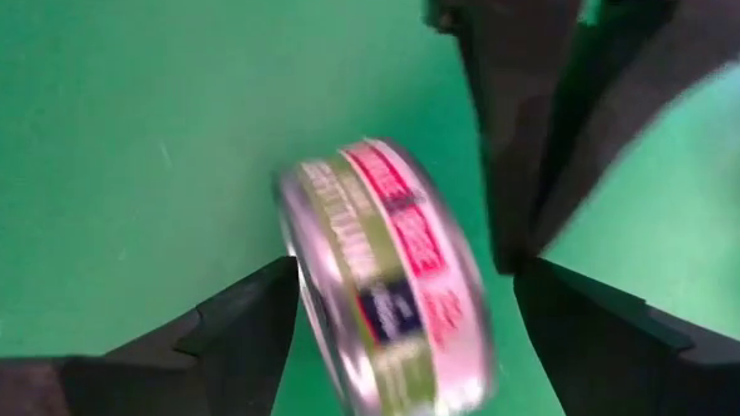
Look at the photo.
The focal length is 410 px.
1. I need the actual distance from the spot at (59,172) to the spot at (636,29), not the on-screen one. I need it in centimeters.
About 19.5 cm.
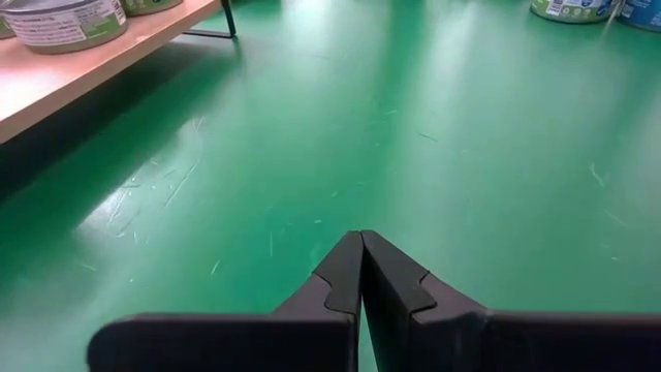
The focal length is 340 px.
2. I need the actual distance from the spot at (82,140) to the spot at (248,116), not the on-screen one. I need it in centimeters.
About 13.0 cm.
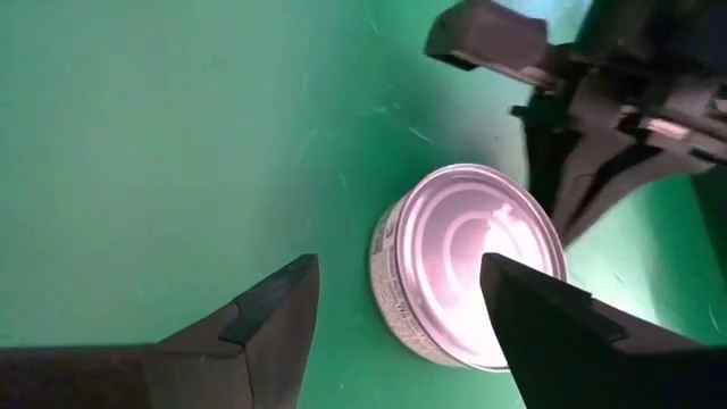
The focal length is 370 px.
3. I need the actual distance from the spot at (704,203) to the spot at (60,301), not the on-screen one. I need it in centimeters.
About 40.9 cm.
